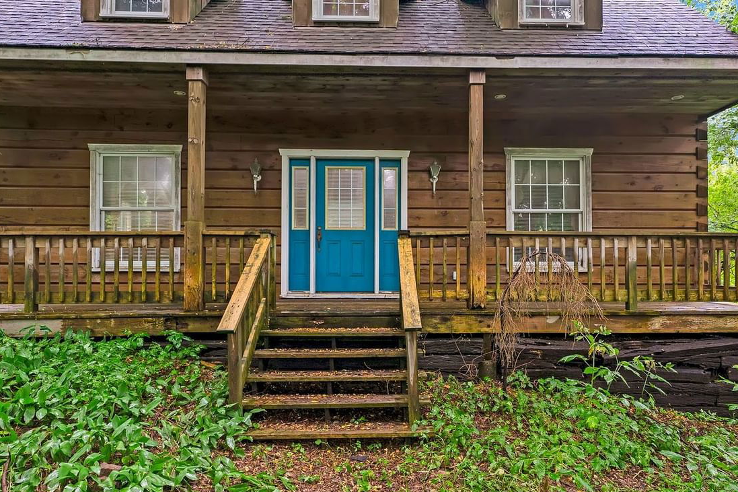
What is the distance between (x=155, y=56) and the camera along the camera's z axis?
5.11 m

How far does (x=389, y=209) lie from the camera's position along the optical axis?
22.8 ft

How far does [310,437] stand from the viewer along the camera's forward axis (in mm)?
3750

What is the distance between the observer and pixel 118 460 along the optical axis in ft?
10.8

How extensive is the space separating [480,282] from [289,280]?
3172 millimetres

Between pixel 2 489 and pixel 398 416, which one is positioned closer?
pixel 2 489

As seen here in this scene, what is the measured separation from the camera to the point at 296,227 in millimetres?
7010

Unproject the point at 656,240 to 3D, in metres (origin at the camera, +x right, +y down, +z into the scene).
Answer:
(3.33, -0.06, 4.93)

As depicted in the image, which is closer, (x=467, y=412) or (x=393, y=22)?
(x=467, y=412)

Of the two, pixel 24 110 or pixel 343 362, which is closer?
pixel 343 362

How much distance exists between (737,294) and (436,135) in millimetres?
4317

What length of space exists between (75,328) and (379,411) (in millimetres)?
3370

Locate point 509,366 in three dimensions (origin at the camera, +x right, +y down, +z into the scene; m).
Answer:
(1.50, 1.26, 4.69)

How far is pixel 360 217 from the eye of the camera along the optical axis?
22.9 ft

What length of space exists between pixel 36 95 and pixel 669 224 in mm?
9062

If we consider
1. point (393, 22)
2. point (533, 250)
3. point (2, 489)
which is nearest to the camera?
point (2, 489)

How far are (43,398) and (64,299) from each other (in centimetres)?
182

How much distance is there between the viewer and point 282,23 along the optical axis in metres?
6.38

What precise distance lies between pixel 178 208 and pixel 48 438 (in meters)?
4.05

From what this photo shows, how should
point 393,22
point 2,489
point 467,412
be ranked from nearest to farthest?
point 2,489, point 467,412, point 393,22

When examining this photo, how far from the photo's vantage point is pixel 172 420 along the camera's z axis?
380 centimetres

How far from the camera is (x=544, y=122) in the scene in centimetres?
670

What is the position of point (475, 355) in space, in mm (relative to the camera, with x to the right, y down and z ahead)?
(1181, 1187, 4905)
